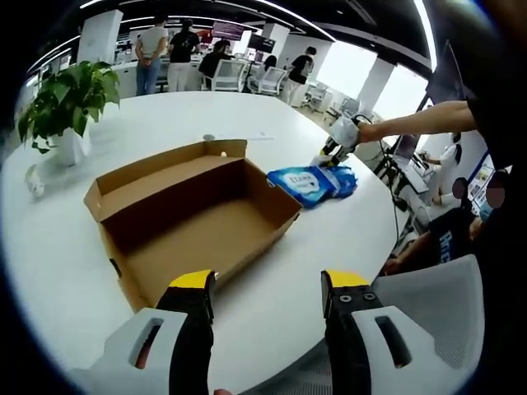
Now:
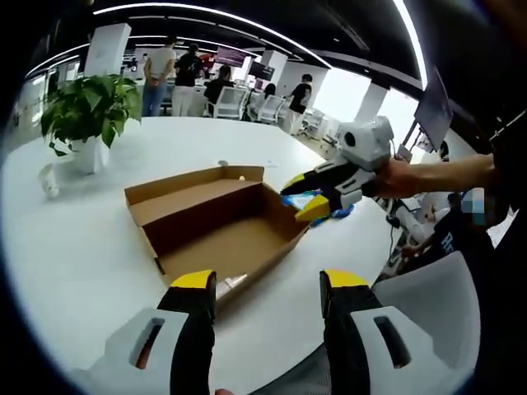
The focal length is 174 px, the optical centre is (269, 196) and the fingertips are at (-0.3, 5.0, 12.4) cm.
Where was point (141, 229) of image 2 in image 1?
[100, 224]
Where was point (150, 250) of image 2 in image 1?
[108, 248]
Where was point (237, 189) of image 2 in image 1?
[215, 167]
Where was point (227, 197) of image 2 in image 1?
[204, 176]
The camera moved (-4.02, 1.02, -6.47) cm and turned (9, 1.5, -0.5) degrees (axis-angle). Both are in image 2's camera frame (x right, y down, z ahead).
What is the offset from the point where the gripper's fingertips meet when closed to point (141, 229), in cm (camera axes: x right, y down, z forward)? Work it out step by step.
Match in image 1: (100, 224)
Lens distortion: too large to triangulate
Depth ~ 20.5 cm
Right of the camera ~ -19.2 cm
Down from the camera ~ 4.9 cm
From the fingertips = (right, down, depth) - fingertips = (-19.2, 4.9, 20.5) - (-0.3, 5.0, 12.4) = (-18.9, -0.1, 8.1) cm
Between the fingers? no
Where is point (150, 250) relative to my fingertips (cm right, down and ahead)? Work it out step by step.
Match in image 1: (108, 248)
Lens distortion: too large to triangulate
Depth ~ 19.3 cm
Right of the camera ~ -16.7 cm
Down from the camera ~ 7.6 cm
From the fingertips = (right, down, depth) - fingertips = (-16.7, 7.6, 19.3) - (-0.3, 5.0, 12.4) = (-16.4, 2.6, 6.9) cm
Between the fingers? no
